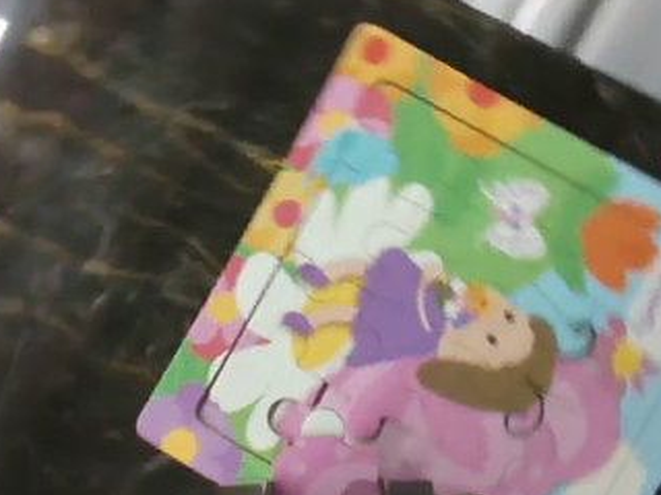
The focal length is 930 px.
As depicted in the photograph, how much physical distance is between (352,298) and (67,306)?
0.09 meters

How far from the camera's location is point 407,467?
28.7cm

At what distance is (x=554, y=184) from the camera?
0.952 ft

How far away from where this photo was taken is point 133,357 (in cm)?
29.4

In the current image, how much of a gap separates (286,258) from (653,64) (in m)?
0.13

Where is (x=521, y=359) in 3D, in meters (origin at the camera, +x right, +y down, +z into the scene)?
(0.059, 0.035, 0.288)

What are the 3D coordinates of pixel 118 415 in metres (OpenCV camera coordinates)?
(-0.066, 0.053, 0.293)

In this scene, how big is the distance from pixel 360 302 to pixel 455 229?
0.04 meters

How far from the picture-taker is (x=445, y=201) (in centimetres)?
29.0

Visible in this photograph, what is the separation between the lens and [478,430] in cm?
28.8

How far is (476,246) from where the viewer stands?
11.39 inches

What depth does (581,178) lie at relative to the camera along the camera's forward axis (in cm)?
29.0

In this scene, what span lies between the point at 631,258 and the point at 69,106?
183 mm

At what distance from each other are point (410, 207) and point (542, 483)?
0.09 metres

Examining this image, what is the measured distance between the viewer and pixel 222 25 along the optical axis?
11.67 inches

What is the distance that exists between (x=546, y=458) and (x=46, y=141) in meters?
0.18

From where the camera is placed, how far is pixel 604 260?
0.29m

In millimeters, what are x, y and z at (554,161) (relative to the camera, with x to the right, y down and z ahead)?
(70, -27, 290)
